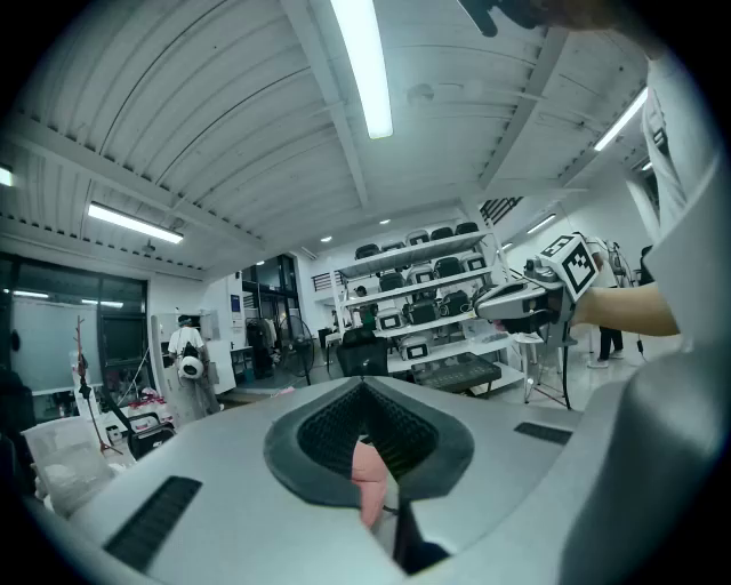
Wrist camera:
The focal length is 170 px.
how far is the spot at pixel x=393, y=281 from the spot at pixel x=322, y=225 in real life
about 150 cm
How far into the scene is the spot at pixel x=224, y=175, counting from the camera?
about 134 cm
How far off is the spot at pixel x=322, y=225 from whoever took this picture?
about 260 cm
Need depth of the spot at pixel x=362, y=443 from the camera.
about 64 cm
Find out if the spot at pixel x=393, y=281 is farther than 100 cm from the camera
yes
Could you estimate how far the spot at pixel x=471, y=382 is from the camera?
about 98 cm
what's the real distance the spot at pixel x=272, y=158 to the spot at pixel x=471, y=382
about 263 cm
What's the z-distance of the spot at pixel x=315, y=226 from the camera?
about 262 cm
